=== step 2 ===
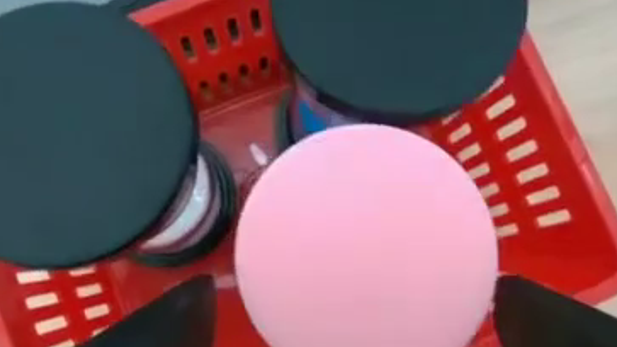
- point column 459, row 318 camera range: 0.09 m
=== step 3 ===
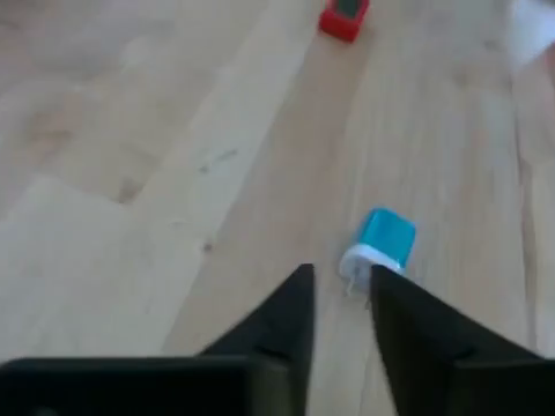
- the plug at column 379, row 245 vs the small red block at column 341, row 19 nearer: the plug
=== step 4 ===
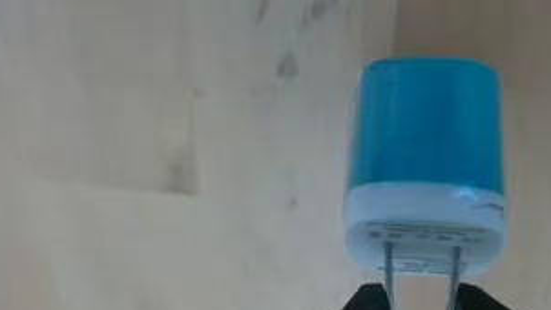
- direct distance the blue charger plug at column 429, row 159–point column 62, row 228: 0.12 m
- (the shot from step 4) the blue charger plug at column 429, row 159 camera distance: 0.10 m
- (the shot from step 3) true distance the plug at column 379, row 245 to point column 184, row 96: 0.16 m
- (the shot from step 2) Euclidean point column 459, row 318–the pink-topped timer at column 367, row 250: 0.02 m
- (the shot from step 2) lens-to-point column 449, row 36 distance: 0.10 m
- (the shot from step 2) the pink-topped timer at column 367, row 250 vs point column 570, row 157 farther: point column 570, row 157
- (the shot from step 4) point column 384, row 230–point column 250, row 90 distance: 0.06 m
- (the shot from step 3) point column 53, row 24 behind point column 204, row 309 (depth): 0.08 m
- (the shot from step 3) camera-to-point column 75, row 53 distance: 0.24 m
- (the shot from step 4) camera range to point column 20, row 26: 0.15 m
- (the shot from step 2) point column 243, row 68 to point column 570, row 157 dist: 0.10 m
